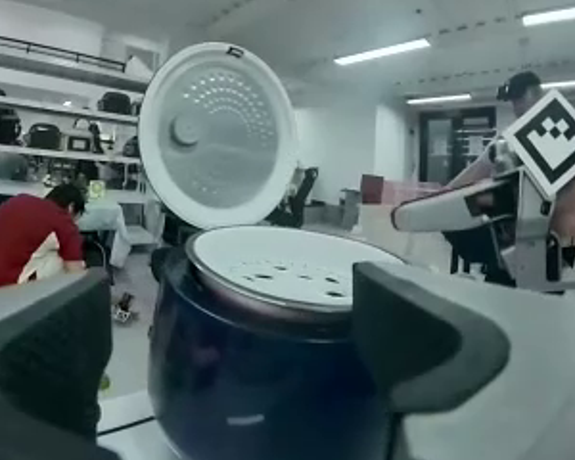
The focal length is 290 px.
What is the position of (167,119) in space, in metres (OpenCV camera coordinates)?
(-0.144, -0.128, 0.309)

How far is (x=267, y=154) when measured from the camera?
0.444 m

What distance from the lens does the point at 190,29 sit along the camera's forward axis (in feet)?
9.833

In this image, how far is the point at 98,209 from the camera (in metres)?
1.921

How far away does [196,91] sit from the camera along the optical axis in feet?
1.082

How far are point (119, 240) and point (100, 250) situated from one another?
16.5 cm

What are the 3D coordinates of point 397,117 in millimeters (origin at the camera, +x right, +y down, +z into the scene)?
(2264, -2094, 5374)

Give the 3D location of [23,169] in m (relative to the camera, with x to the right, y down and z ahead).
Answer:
(-2.718, -0.425, 2.237)

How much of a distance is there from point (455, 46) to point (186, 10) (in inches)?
141.51

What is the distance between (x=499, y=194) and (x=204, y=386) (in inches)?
10.96

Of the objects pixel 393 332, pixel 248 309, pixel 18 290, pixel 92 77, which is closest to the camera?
pixel 18 290

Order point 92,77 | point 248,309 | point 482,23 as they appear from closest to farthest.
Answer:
point 248,309 < point 92,77 < point 482,23

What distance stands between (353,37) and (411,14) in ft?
2.945

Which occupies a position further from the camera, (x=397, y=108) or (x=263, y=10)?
(x=397, y=108)

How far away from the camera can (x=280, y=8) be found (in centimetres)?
255.9

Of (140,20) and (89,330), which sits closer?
(89,330)

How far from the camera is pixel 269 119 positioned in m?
0.433

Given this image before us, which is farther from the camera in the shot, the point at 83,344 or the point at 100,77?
the point at 100,77

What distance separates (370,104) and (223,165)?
5.492 m

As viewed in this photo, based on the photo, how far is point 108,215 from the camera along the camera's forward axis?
1.975 meters

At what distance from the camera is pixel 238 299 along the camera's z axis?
0.221 metres

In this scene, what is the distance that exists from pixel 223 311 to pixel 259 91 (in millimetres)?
333

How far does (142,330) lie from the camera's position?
1.762 metres
